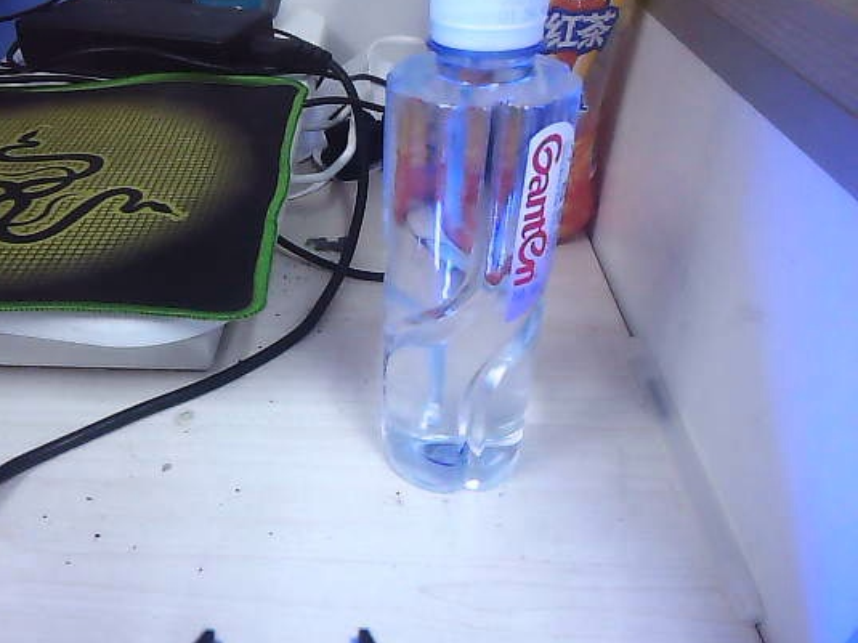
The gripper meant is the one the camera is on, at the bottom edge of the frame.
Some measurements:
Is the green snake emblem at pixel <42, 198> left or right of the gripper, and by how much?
left: 143mm
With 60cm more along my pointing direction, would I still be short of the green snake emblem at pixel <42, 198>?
no
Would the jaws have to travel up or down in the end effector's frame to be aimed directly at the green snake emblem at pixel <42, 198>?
down
